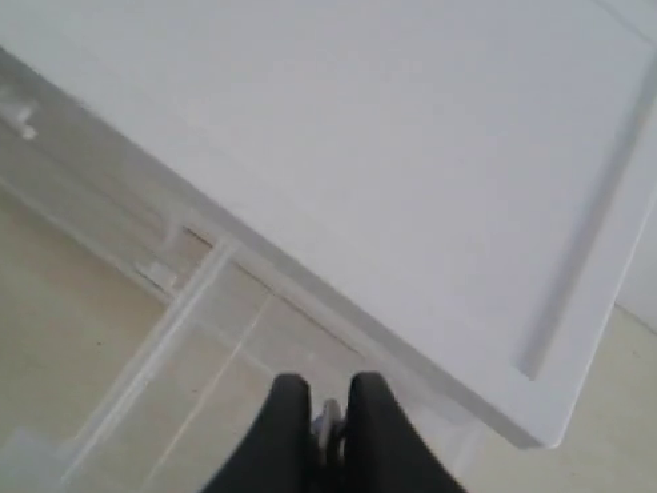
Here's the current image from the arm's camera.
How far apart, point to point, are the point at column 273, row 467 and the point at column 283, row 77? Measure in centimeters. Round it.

22 cm

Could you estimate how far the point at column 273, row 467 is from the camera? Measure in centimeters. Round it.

8 cm

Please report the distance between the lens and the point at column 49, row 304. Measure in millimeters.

441 mm

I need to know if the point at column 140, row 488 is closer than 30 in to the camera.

Yes

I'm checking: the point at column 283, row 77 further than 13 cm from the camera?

Yes

